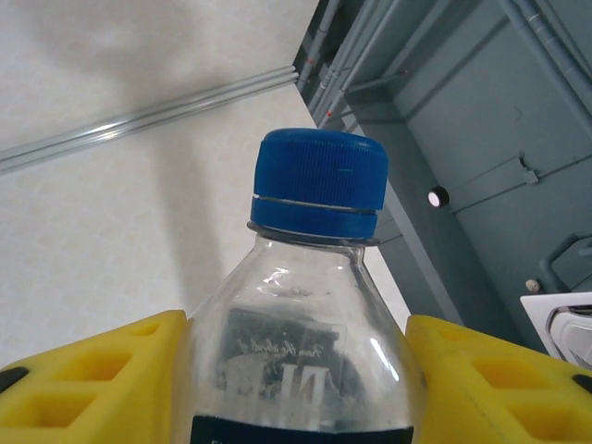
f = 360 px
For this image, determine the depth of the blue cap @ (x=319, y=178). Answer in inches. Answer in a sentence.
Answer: In this image, the depth of the blue cap @ (x=319, y=178) is roughly 3.0 inches.
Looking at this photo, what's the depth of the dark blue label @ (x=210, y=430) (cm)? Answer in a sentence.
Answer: Along the camera's viewing axis, the dark blue label @ (x=210, y=430) is 6.7 centimetres out.
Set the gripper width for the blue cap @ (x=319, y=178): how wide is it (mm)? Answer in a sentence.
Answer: The blue cap @ (x=319, y=178) has a width of 29 millimetres.
